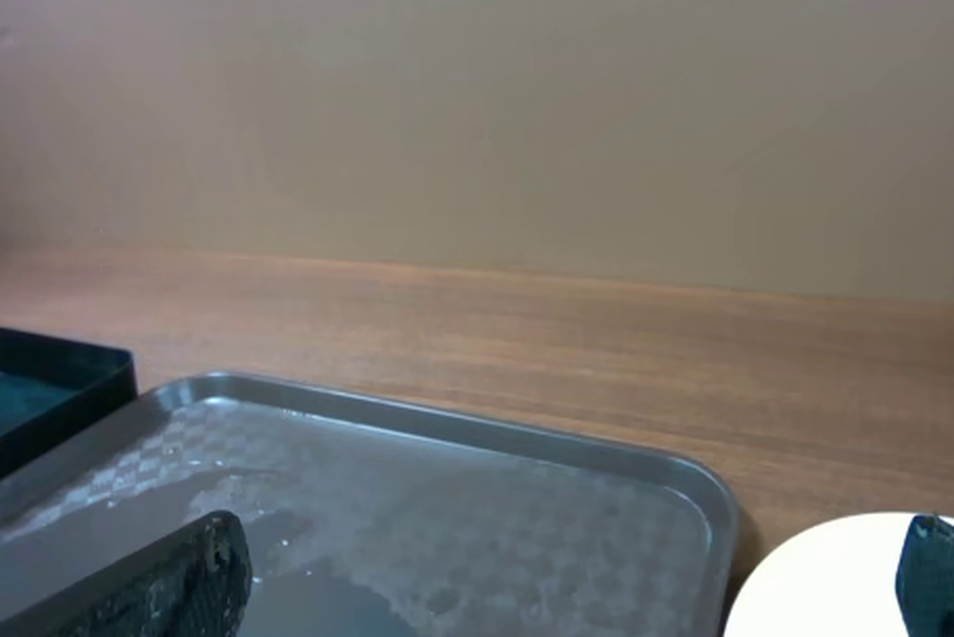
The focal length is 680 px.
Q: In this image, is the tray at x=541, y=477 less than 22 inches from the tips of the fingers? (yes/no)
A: Yes.
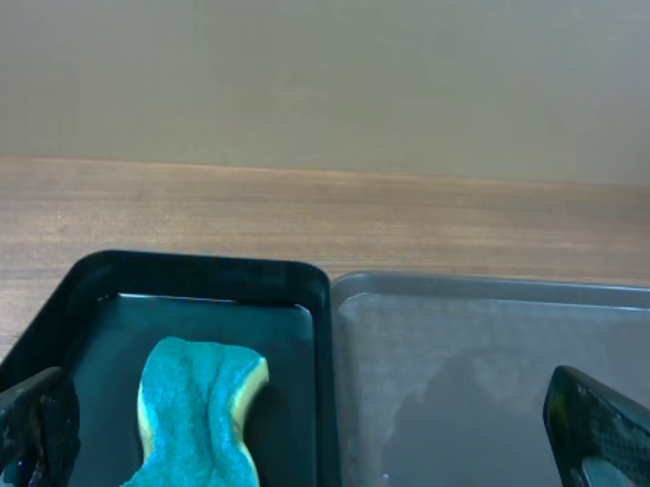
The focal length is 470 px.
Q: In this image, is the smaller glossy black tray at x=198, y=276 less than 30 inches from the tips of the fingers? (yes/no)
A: Yes.
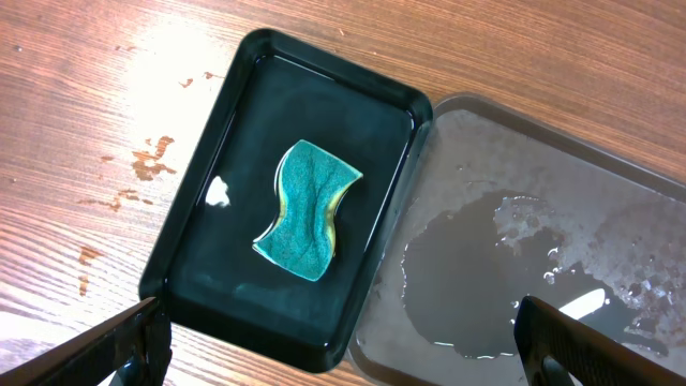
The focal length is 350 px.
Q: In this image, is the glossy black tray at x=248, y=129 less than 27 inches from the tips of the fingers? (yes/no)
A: Yes.
